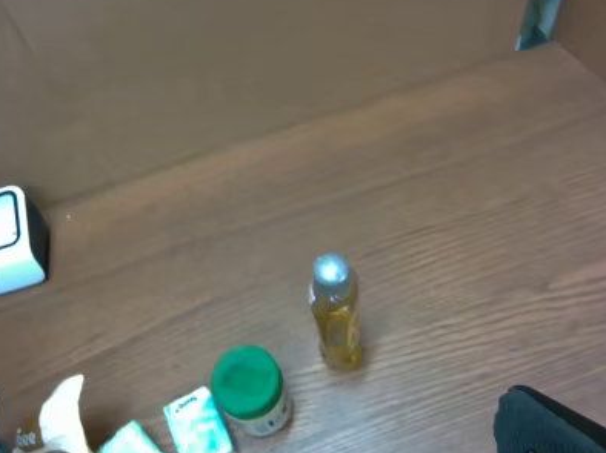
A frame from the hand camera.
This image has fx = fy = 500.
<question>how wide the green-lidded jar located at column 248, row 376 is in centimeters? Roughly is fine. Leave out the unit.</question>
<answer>6</answer>
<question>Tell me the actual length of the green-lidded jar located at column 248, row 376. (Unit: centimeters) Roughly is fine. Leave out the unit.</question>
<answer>9</answer>
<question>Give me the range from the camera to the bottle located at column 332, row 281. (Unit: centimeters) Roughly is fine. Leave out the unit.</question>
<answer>42</answer>
